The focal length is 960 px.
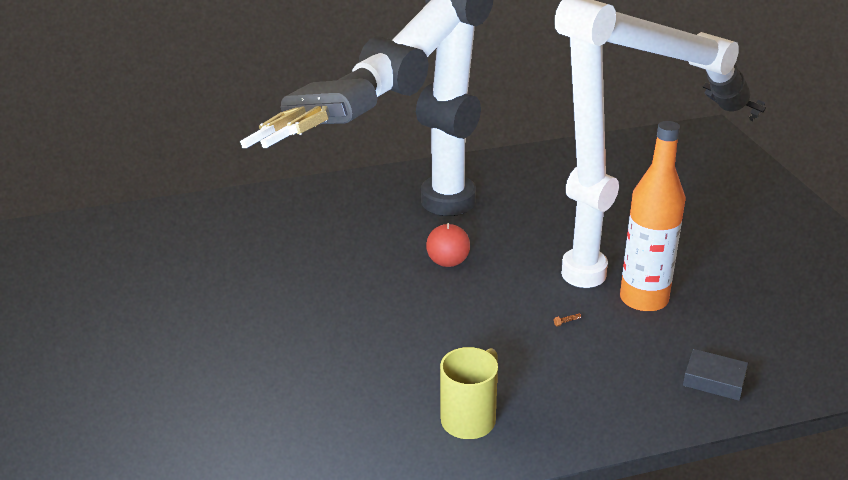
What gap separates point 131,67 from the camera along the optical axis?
3867 millimetres

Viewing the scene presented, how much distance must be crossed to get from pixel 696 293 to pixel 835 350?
220 millimetres

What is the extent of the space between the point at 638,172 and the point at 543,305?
18.28 inches

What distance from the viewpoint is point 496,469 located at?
1221mm

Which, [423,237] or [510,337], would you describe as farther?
[423,237]

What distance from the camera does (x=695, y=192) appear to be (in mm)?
1770

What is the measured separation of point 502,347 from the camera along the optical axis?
55.79 inches

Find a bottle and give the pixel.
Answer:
[654, 227]

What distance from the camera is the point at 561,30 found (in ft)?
4.20

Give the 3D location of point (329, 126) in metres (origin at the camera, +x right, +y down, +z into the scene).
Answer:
(-0.337, -0.404, 3.417)

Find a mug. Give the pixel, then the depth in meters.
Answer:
(469, 401), 1.227 meters

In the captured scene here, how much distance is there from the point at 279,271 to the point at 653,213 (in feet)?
2.00

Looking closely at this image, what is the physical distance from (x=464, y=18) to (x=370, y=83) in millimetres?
230

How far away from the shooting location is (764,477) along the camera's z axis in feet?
6.72

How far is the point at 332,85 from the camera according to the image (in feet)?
4.63

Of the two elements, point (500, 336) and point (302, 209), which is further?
point (302, 209)

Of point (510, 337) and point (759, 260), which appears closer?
point (510, 337)

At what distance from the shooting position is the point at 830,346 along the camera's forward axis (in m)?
1.41

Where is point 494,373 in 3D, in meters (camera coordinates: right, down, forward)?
(0.090, 0.171, 1.230)
